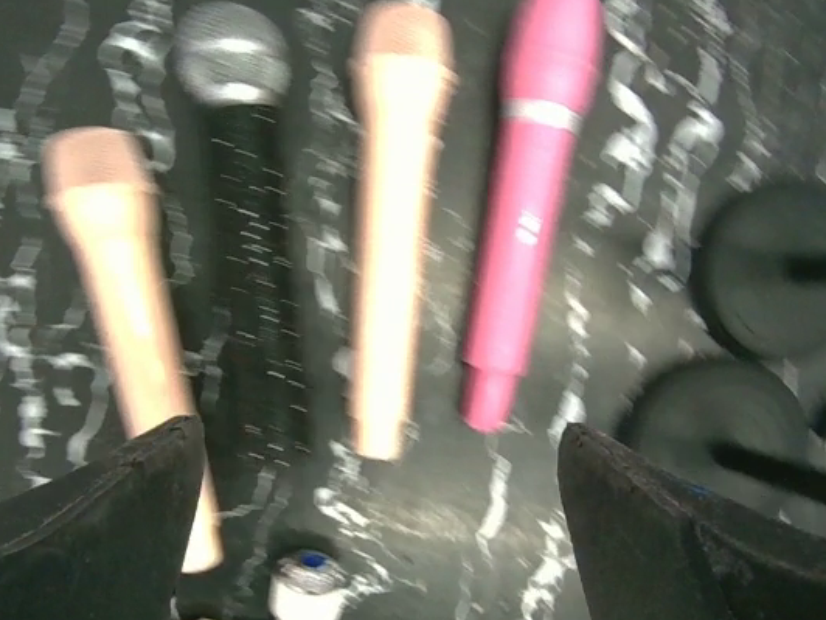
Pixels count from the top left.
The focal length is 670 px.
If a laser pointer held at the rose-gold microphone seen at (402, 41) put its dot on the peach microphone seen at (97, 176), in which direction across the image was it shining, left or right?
Left.
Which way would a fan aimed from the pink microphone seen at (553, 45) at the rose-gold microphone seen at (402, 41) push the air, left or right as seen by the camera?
Left.
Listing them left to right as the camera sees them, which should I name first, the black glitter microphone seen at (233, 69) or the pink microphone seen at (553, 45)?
The black glitter microphone.
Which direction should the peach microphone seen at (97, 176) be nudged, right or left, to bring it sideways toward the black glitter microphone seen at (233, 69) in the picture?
Right.
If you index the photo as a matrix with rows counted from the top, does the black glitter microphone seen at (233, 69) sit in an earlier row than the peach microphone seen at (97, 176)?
Yes.
